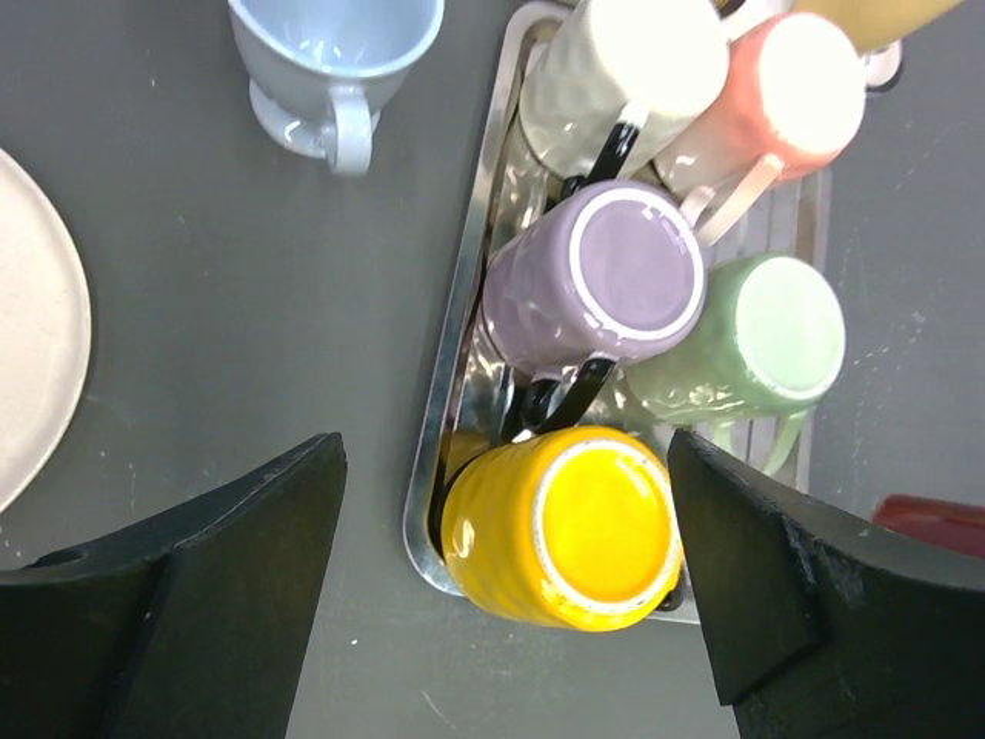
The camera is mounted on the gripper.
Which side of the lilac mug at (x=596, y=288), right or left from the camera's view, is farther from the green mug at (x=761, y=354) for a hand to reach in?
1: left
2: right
1: left
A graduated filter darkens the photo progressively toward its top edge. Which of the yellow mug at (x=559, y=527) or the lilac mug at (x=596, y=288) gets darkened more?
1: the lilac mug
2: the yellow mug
1: the lilac mug
